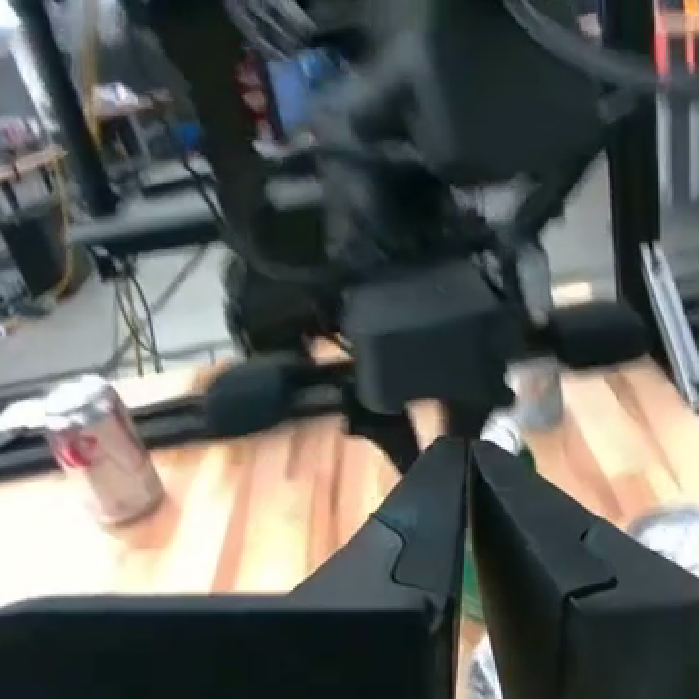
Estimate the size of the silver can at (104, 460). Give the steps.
Physical span ≈ 13.3 cm
Edge pixels: (66, 380), (132, 519)
Span in the image = √((132 − 66)² + (519 − 380)²) = 154 px
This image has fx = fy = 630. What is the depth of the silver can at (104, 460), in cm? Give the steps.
Distance from the camera = focal length × physical span ÷ span in the image = 630 × 13.3 ÷ 154 = 54.4 cm
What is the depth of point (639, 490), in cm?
47.0
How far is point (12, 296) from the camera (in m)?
4.00
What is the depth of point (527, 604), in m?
0.07
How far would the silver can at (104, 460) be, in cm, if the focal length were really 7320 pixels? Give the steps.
Distance from the camera = focal length × physical span ÷ span in the image = 7320 × 13.3 ÷ 154 = 632.2 cm
